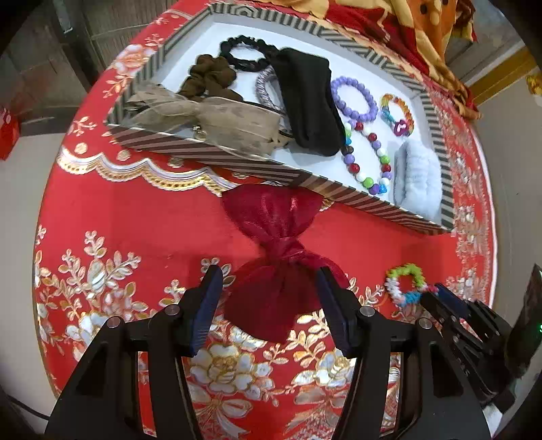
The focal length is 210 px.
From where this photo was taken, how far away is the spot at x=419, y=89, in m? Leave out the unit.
0.207
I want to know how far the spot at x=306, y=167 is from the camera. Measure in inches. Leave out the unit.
6.5
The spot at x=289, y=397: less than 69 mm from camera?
no
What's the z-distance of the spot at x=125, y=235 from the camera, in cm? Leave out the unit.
12.9
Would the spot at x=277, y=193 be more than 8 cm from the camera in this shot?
yes
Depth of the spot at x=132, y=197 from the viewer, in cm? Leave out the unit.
13.5
